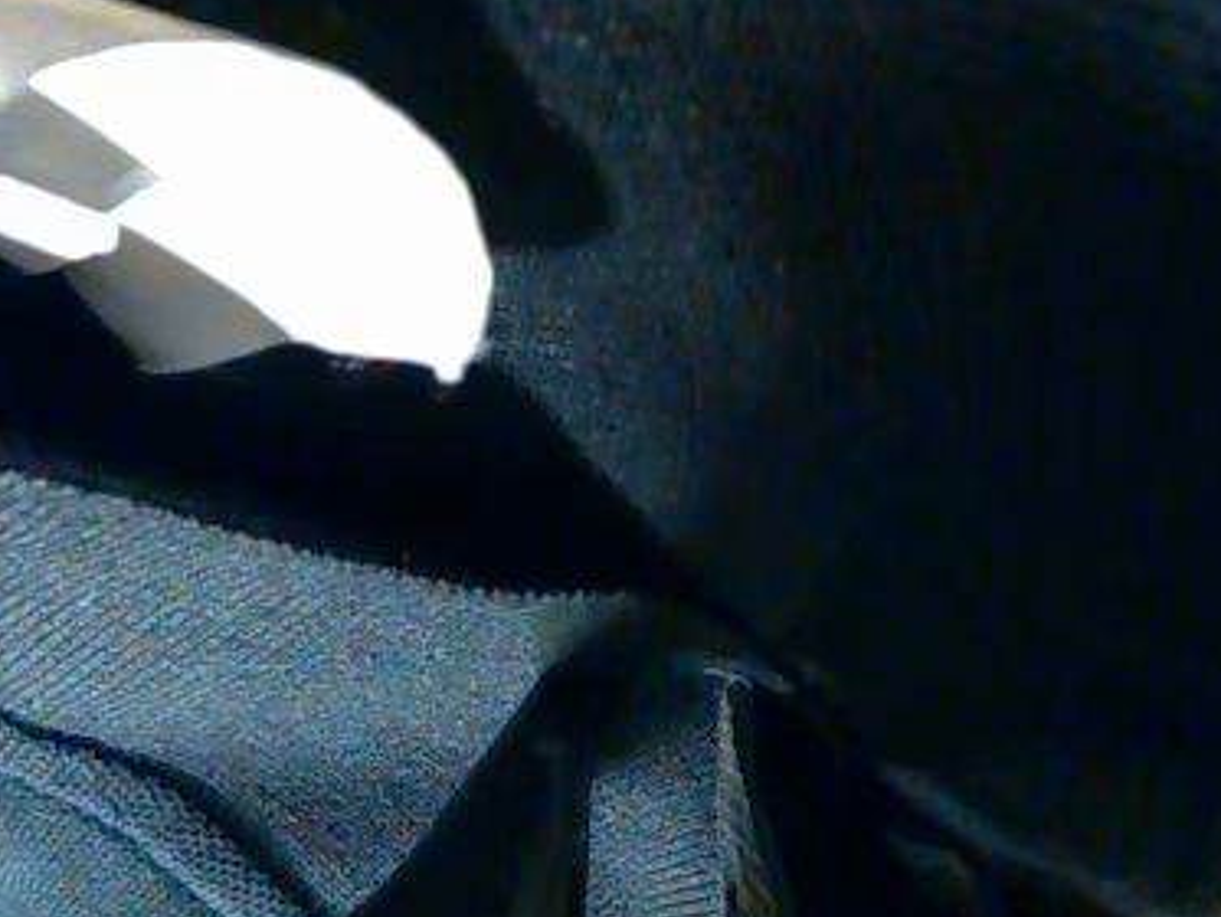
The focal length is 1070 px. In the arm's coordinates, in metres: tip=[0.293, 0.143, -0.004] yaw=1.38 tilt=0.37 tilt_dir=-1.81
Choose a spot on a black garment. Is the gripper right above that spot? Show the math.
Black garment: at (1052, 126)
Where the gripper would land: (665, 755)
Gap right in the picture ~ 0.026 m
Gap up in the picture ~ 0.057 m
Picture right, in the arm's axes = (cos(yaw), sin(yaw)) = (cos(1.38), sin(1.38)) = (0.190, 0.982)
Picture up, in the arm's axes = (-sin(yaw), cos(yaw)) = (-0.982, 0.190)
Move = gap right * picture right + gap up * picture up = 0.026 * (0.190, 0.982) + 0.057 * (-0.982, 0.190) = (-0.051, 0.036) m
New position = tip + move = (0.293, 0.143) + (-0.051, 0.036) = (0.242, 0.179) m
Length of the move = sqrt((-0.051)**2 + 0.036**2) = 0.062 m
Lined up (within 0.02 m)? 0.062 >= 0.02, so no
